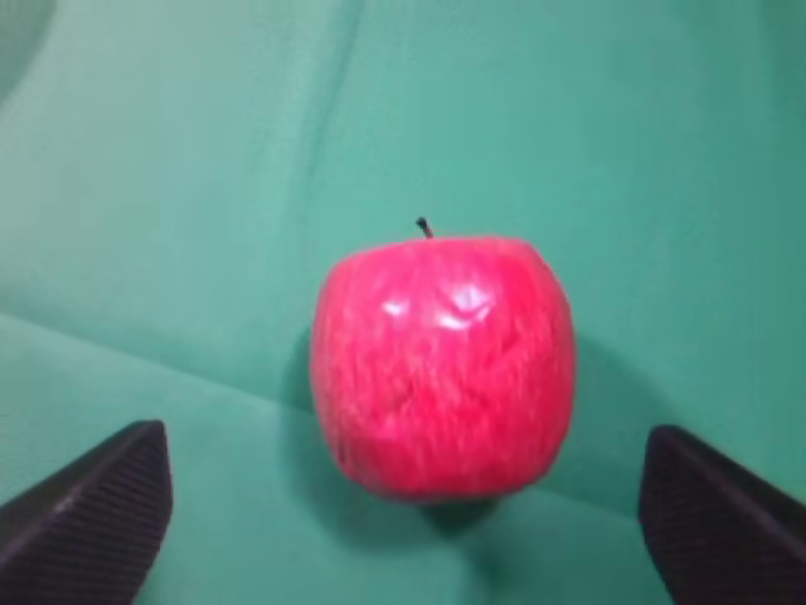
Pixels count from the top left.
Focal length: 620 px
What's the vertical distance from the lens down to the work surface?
~21.8 centimeters
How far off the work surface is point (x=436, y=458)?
~6.9 centimeters
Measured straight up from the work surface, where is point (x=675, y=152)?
~0.0 centimeters
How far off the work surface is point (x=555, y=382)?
~6.5 centimeters
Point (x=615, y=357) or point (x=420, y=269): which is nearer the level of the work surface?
point (x=615, y=357)
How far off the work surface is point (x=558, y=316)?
~6.4 centimeters
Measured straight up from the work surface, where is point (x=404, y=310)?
~7.4 centimeters
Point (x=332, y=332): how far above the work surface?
~6.4 centimeters
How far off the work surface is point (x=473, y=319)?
~7.5 centimeters
